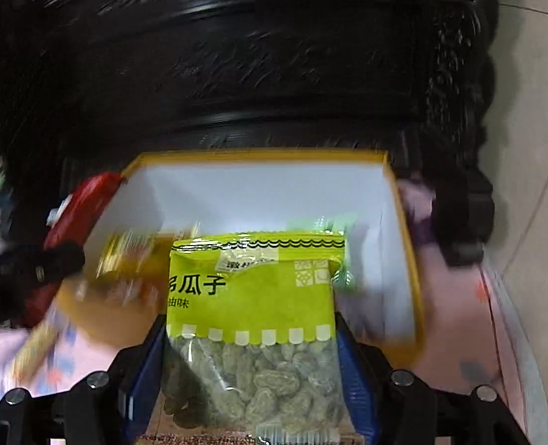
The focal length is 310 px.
Compare the depth of the surface at (422,329) and the surface at (320,49). Which is farther?
the surface at (320,49)

What's the spatial distance between the surface at (320,49) and the surface at (324,60) (centimetres)?
1.7 centimeters

At what distance from the camera does the surface at (1,341) appear (centimetres)?
28.0 centimeters

Tell me the distance between the camera and the surface at (160,112). [centimetres]
43.2 centimeters

Depth to the surface at (399,129), please. [centimetres]
42.3 centimeters

the depth at the surface at (270,73) (centimetres)?
39.3 centimeters

What's the 3D distance the surface at (422,329) to the surface at (270,73) (centimetres)?
36.8 centimeters

